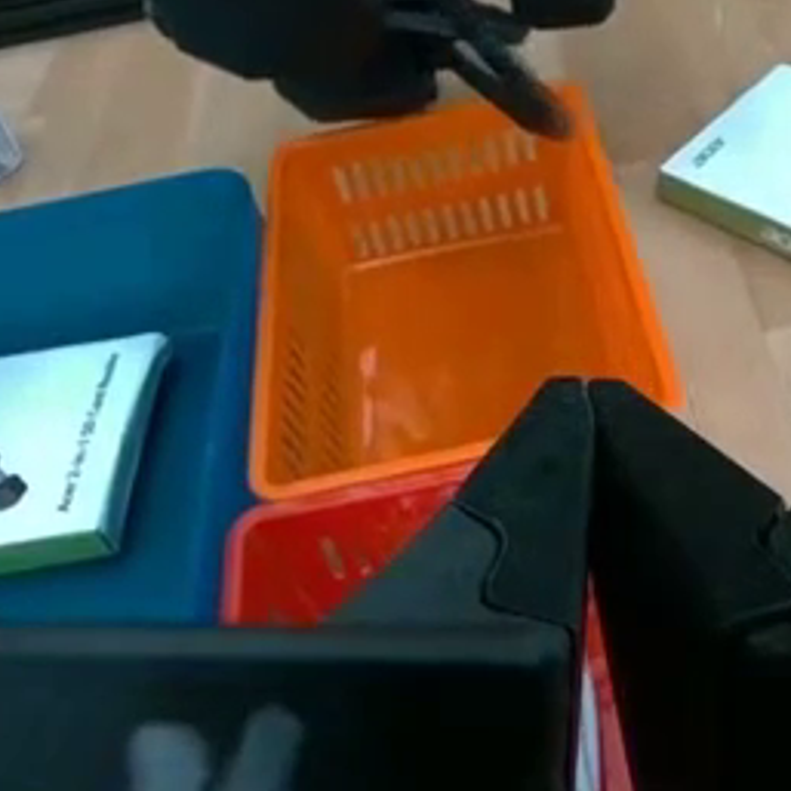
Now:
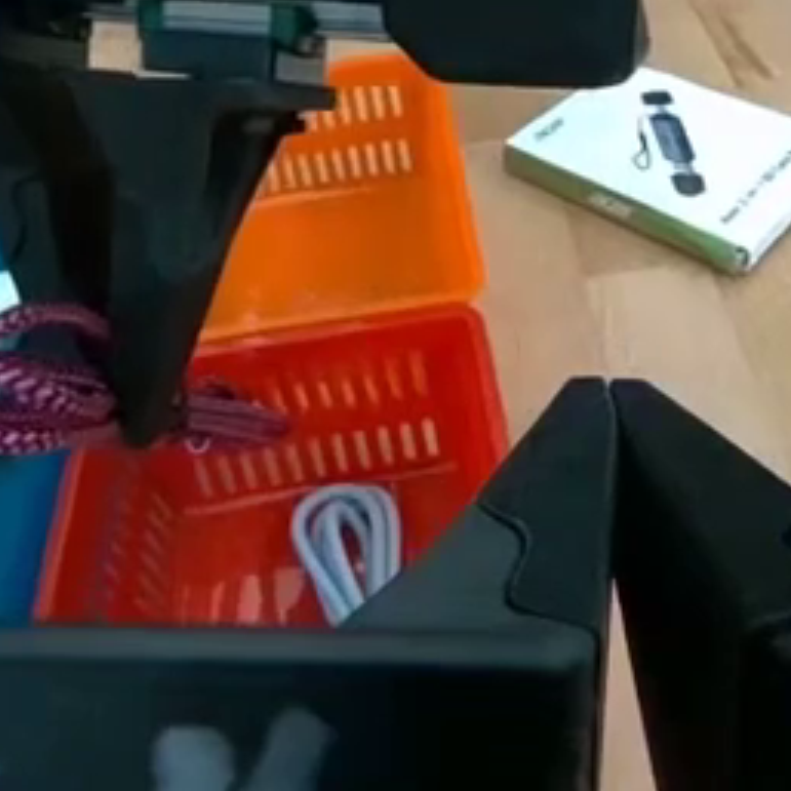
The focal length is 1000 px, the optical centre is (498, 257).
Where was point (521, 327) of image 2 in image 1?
[699, 395]
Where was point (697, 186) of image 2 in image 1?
out of view
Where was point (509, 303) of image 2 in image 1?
[684, 367]
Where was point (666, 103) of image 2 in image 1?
out of view
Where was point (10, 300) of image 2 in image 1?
[138, 371]
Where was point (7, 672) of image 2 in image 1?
on the gripper
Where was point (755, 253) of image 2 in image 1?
out of view
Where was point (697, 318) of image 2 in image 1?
out of view
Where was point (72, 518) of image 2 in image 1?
hidden
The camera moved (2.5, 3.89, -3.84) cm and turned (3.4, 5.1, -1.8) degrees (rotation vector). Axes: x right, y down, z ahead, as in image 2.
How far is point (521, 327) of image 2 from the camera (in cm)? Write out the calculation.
Same point in image 1: (699, 395)
Lens distortion: small
Without the rotation = (699, 395) rotated by (-3.4, -5.1, 1.8) degrees = (604, 459)
Shift in y = 459 − 327 = 132 px
Pixels from centre = 459 − 257 = 202 px
Depth = (focal length × move down − pixels from centre × move ahead) ÷ shift = (1000 × 3.89 − 202 × (-3.84)) ÷ 132 = (3890 − (-775.68)) ÷ 132 = 4665.68 ÷ 132 = 35.3 cm
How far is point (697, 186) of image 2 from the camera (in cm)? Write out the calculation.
Same point in image 1: out of view, so can't triangulate
Depth ≈ 38.5 cm
